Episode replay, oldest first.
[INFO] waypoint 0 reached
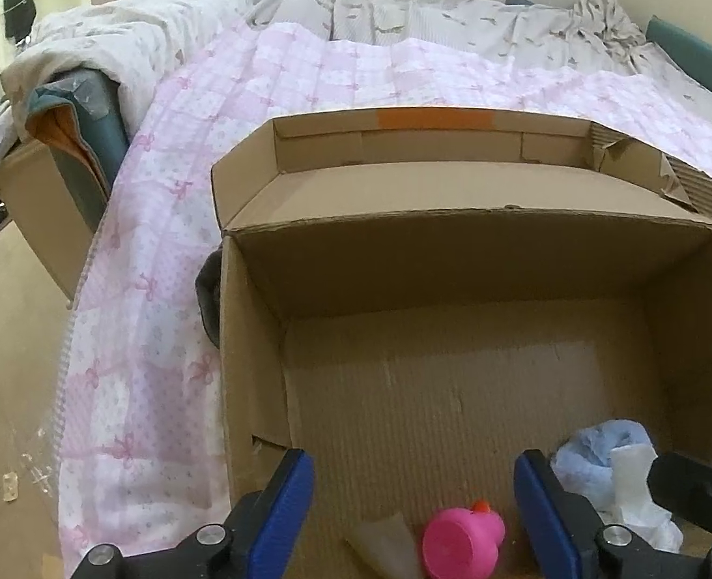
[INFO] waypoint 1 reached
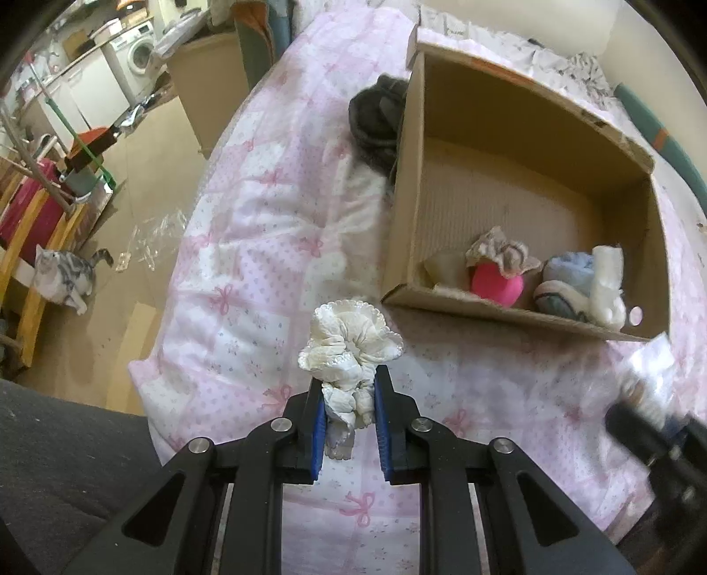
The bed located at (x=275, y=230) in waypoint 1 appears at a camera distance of 225 mm.
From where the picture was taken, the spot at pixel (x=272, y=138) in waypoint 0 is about 305 mm away.
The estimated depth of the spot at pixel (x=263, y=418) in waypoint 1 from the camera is 169 mm.
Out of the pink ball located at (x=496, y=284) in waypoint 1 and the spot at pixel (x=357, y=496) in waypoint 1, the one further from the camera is the pink ball located at (x=496, y=284) in waypoint 1.
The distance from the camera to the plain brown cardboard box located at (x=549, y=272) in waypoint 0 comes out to 223 mm.
